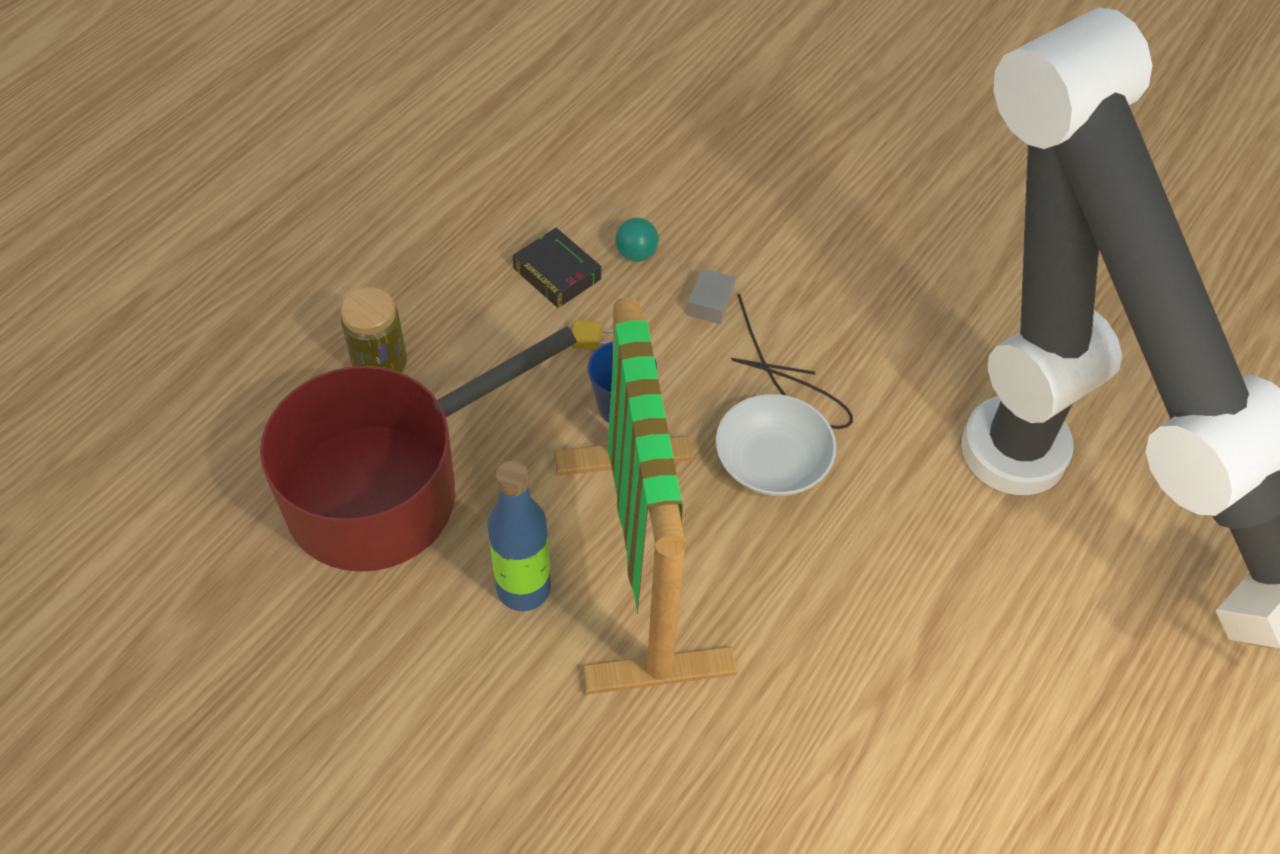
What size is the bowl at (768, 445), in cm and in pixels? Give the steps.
Physical size ≈ 13.8 cm
Edges: (716, 445), (835, 445)
Apparent size = 835 − 716 = 119 px
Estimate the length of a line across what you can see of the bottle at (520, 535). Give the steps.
Physical size ≈ 5.8 cm
Edges: (489, 538), (547, 533)
Apparent size = √((547 − 489)² + (538 − 533)²) = 58 px
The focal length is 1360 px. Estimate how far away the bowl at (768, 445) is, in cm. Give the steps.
Depth = focal length × physical size / apparent size = 1360 × 13.8 / 119 = 157.7 cm
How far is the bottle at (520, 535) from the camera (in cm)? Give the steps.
Depth = focal length × physical size / apparent size = 1360 × 5.8 / 58 = 136.0 cm
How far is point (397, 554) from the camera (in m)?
1.482
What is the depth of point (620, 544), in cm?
152.1
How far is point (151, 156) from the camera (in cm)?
184.5
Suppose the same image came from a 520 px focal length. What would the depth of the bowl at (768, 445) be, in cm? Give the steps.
Depth = focal length × physical size / apparent size = 520 × 13.8 / 119 = 60.3 cm
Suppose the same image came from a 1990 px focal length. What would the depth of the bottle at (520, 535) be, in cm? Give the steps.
Depth = focal length × physical size / apparent size = 1990 × 5.8 / 58 = 199.0 cm
